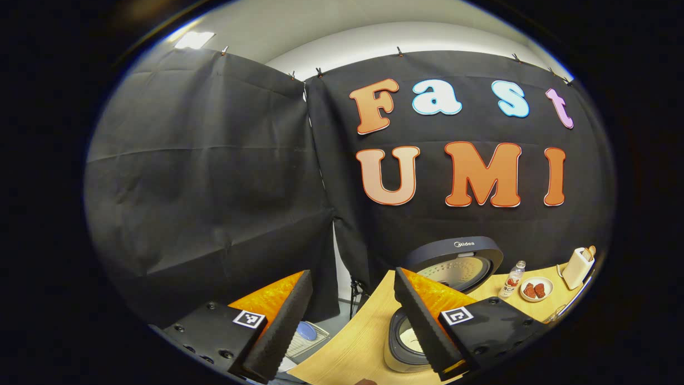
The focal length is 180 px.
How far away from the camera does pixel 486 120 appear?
0.51 meters

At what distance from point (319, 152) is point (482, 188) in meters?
0.89

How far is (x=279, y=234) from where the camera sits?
0.72 m

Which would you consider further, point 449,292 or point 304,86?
point 304,86

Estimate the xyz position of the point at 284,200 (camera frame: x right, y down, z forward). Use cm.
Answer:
(-26.4, 4.1, 78.7)

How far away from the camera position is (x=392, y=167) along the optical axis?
0.81m

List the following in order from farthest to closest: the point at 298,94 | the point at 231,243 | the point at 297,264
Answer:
the point at 298,94, the point at 297,264, the point at 231,243

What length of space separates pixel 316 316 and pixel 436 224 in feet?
3.60

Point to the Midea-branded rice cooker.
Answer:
(456, 259)

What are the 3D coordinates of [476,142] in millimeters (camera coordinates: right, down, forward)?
(562, -239, 560)

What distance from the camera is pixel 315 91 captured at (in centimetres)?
99.2

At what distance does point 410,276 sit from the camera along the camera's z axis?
4.78 inches

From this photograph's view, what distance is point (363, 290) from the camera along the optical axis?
111.8cm

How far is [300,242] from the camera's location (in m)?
0.82

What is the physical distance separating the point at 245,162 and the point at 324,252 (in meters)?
0.71

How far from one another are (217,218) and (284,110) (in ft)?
2.33

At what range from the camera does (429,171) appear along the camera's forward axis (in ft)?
2.31

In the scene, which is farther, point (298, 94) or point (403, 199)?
point (298, 94)
